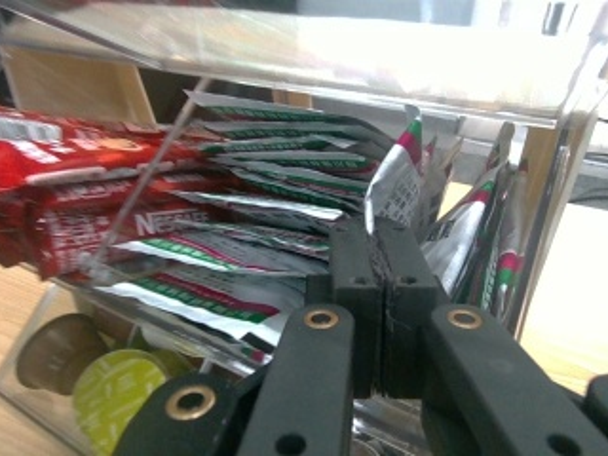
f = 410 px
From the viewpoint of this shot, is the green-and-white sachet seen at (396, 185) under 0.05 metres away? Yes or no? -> No.
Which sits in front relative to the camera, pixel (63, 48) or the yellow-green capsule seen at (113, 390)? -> Pixel (63, 48) is in front.
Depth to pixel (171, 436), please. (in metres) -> Pixel (171, 436) sits about 0.051 metres away.
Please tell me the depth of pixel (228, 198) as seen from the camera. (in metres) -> I'd estimate 0.157 metres.
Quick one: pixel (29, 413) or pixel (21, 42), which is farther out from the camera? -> Pixel (29, 413) sits farther back.
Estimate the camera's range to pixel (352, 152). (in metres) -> About 0.143 metres.
